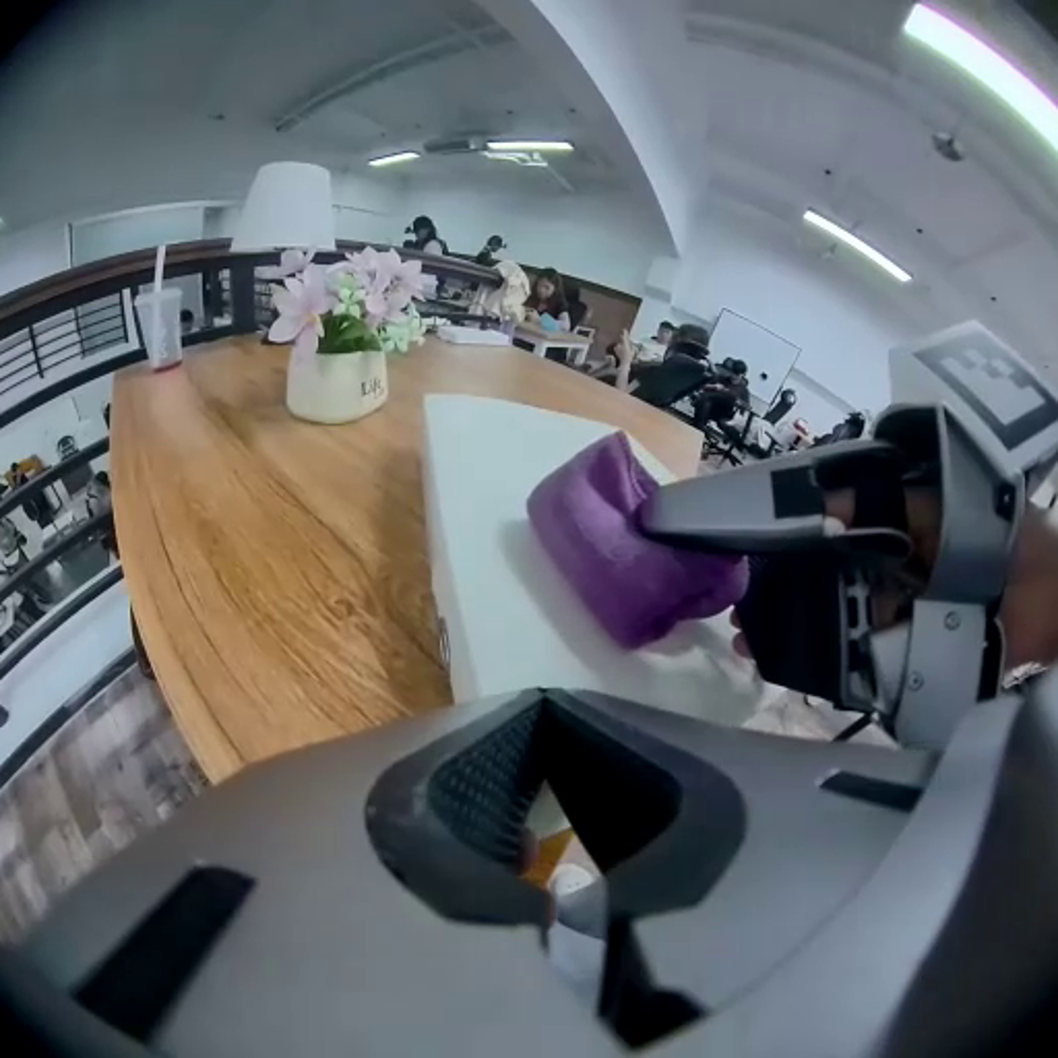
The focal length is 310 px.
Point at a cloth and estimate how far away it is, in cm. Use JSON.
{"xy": [614, 546], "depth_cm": 13.0}
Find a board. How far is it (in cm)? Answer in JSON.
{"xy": [490, 515], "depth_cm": 17.8}
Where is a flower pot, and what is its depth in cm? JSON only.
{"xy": [337, 372], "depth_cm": 27.7}
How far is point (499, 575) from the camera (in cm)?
14.8
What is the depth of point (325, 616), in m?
0.163
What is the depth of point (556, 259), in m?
3.733
